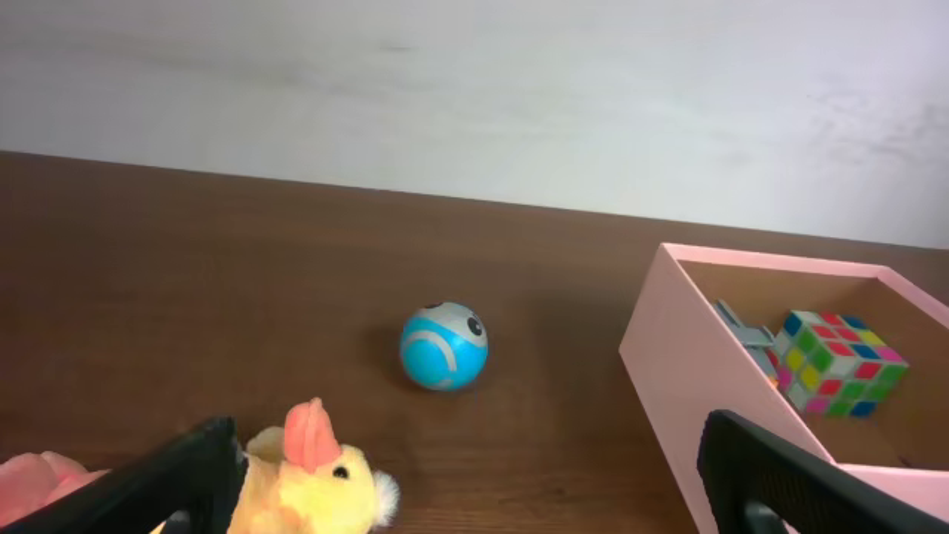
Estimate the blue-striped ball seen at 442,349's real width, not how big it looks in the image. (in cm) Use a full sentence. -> To grasp the blue-striped ball seen at 442,349, the gripper must open about 5.5 centimeters.
